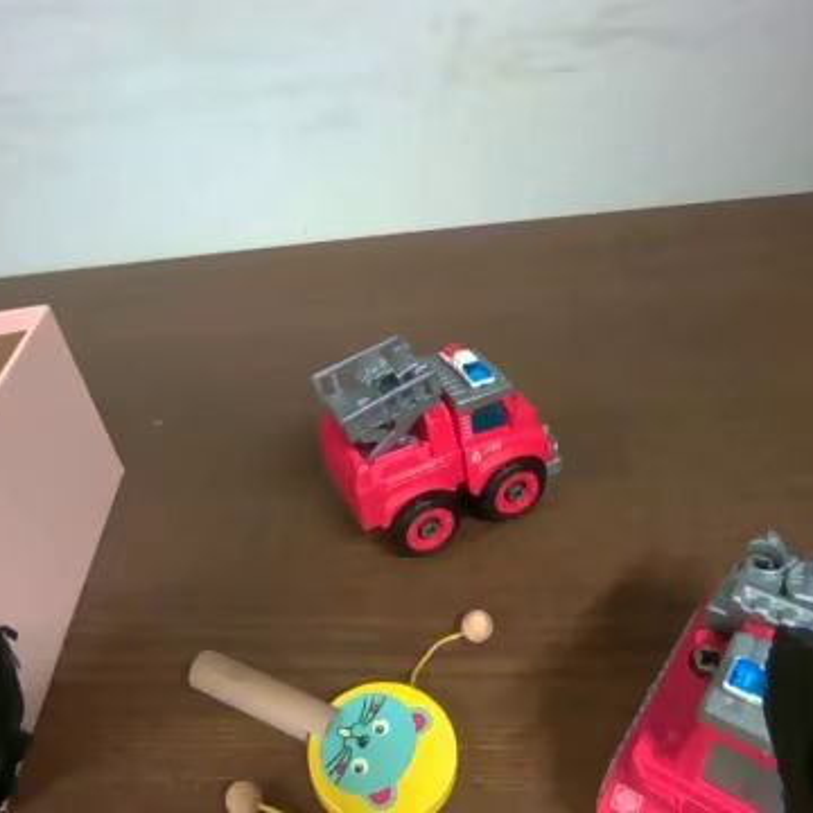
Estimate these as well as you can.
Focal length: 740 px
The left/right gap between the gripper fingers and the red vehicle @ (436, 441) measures 25 mm to the right.
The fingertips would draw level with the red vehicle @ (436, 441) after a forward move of 196 mm.
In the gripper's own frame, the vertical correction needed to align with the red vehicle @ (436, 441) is 68 mm down.
